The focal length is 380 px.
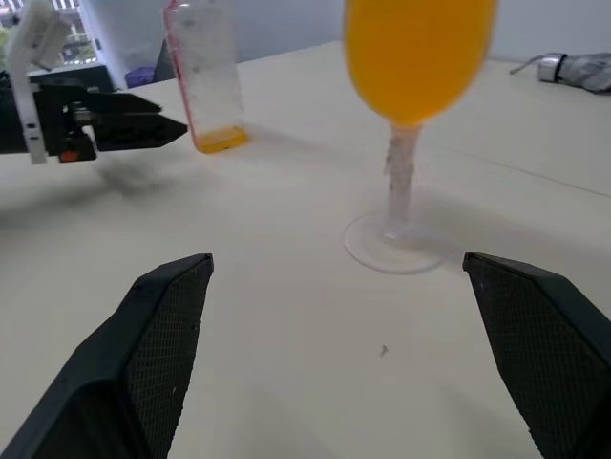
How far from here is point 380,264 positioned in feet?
0.763

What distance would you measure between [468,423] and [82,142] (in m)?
0.338

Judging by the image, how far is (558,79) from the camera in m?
0.507

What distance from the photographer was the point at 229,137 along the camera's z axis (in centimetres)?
40.8

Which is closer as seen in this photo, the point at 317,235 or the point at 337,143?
the point at 317,235

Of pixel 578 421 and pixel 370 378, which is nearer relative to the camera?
pixel 578 421

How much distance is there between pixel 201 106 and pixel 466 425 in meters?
0.344

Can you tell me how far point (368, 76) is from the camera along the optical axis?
0.183 meters

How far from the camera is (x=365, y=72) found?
182mm

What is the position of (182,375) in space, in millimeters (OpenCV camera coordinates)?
(-25, 30, 79)

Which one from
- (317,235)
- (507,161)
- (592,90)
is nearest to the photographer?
(317,235)

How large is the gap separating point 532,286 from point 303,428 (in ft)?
0.367

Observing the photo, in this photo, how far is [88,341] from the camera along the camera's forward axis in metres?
0.063

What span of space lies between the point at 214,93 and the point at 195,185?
0.095 m

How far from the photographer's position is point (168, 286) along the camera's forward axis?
0.246ft

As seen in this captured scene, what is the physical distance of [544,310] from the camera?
7.0 centimetres

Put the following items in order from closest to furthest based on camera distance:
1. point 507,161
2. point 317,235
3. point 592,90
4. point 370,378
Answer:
point 370,378
point 317,235
point 507,161
point 592,90

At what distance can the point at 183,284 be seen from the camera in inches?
3.24

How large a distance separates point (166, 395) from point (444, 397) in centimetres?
12.3

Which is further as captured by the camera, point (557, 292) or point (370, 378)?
point (370, 378)

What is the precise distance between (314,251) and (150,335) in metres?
0.189

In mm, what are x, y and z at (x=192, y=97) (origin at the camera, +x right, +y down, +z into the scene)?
(-105, -129, 364)

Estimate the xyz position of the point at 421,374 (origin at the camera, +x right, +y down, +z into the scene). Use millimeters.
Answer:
(54, 64, 166)
